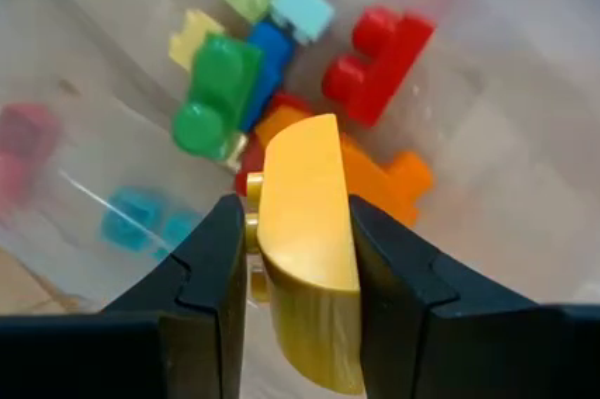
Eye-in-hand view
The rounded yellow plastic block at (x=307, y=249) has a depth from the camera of 8.9 cm.
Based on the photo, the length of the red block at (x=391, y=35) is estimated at 5.8 cm.
